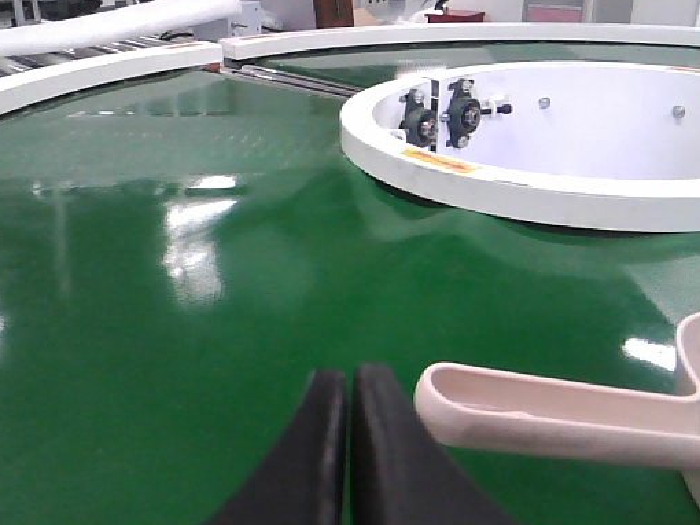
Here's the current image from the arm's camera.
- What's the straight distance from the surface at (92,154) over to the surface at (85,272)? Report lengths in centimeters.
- 31.7 cm
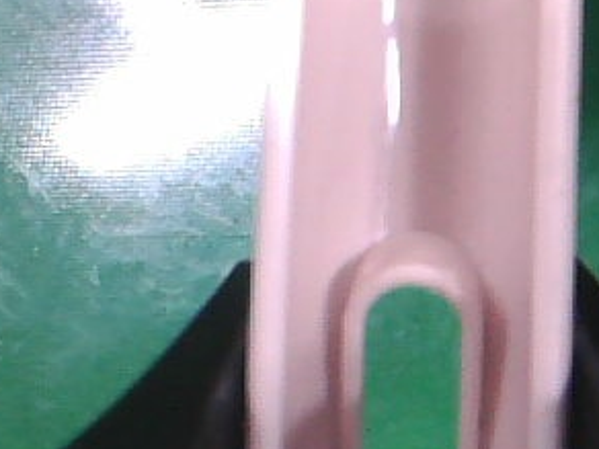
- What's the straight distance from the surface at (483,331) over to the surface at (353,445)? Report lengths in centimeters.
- 1.8 cm
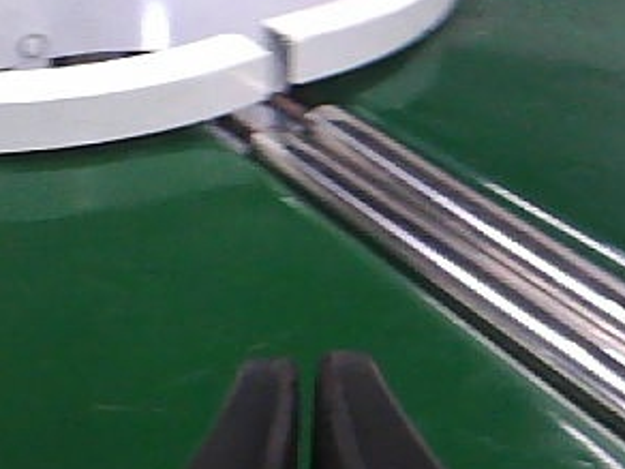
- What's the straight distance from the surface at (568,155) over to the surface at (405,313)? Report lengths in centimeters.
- 19.8 cm
